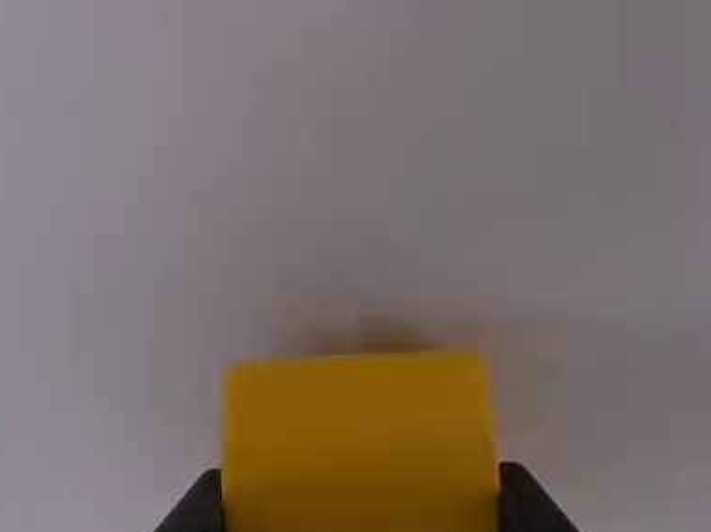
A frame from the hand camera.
Operator: what depth is the point at (545, 385) at
(1) 18.5 cm (2) 10.2 cm
Robot: 2
Operator: Between the point at (401, 425) and the point at (213, 386), which is at greater depth?
(1) the point at (213, 386) (2) the point at (401, 425)
Robot: 1
Operator: Distance of the point at (593, 396) relative to the point at (187, 303)?
(1) 3.6 cm (2) 5.9 cm
Robot: 2
Operator: Please estimate how far the point at (401, 425) lies from the point at (545, 385).
(1) 12.6 cm (2) 3.0 cm (3) 25.5 cm (4) 6.2 cm
Robot: 2
